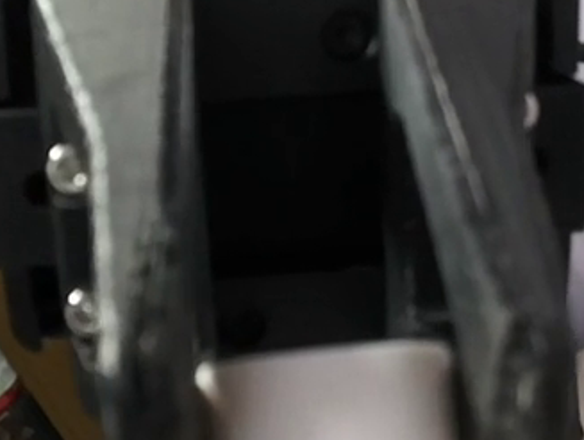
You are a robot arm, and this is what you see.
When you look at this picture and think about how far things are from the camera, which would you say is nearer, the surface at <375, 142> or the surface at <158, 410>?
The surface at <158, 410> is closest.
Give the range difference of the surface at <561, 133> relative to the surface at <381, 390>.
About 7.3 cm further away.
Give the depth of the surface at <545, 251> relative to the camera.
7.7 cm or so.
